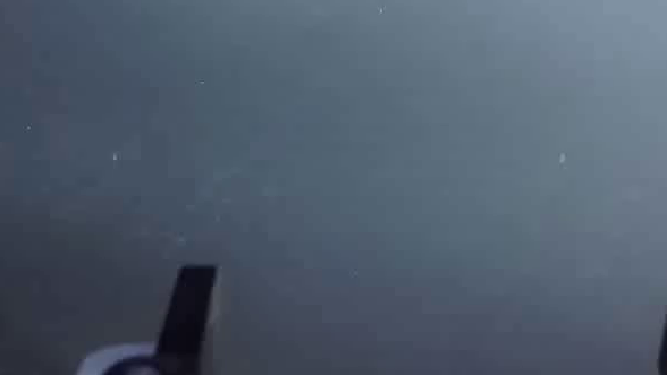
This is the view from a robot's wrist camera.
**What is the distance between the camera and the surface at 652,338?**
Around 71.0 centimeters.

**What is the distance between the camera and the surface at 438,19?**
Around 58.6 centimeters.

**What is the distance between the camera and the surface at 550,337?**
Around 67.9 centimeters.

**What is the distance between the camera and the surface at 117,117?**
Around 53.5 centimeters.

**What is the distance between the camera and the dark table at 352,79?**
Around 57.7 centimeters.

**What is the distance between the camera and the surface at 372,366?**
Around 63.6 centimeters.

